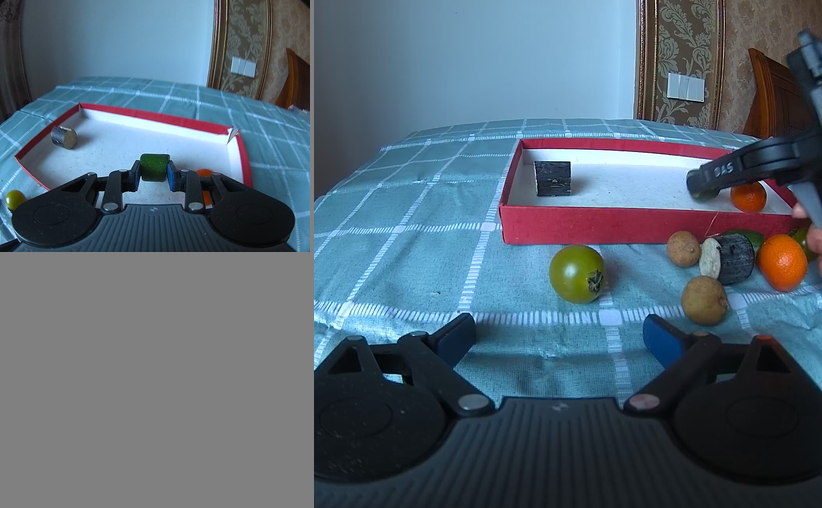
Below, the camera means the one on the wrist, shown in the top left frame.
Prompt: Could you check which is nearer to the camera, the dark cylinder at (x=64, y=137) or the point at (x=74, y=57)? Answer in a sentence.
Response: The closer one is the dark cylinder at (x=64, y=137).

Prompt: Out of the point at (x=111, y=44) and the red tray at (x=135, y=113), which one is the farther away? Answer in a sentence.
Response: The point at (x=111, y=44) is the more distant one.

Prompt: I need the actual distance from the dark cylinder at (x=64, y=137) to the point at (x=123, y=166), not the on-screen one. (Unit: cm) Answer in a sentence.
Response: The distance is about 10.4cm.

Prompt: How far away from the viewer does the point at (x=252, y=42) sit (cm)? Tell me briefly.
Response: Roughly 55.9cm.

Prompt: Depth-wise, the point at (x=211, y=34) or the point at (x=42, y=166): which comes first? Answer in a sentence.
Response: It looks like the point at (x=42, y=166) is nearer.

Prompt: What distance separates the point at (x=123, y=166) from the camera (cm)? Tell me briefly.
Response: Maybe 19.5cm.

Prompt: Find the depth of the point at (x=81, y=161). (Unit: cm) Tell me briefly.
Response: Somewhere near 19.6cm.

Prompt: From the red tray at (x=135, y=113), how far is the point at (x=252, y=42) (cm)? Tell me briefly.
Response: About 79.6cm apart.

